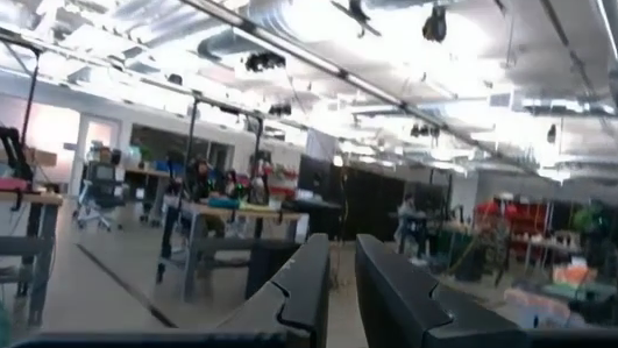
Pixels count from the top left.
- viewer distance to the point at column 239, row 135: 516.8 centimeters
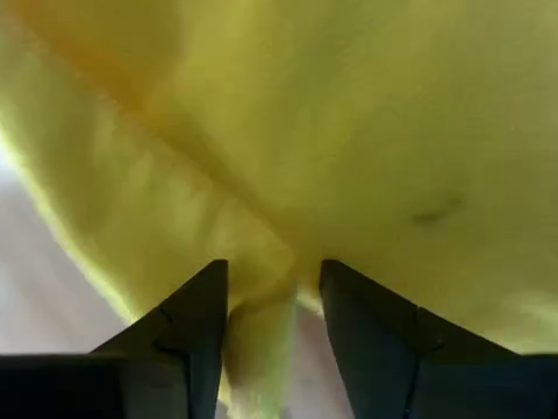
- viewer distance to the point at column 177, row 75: 11.7 centimeters
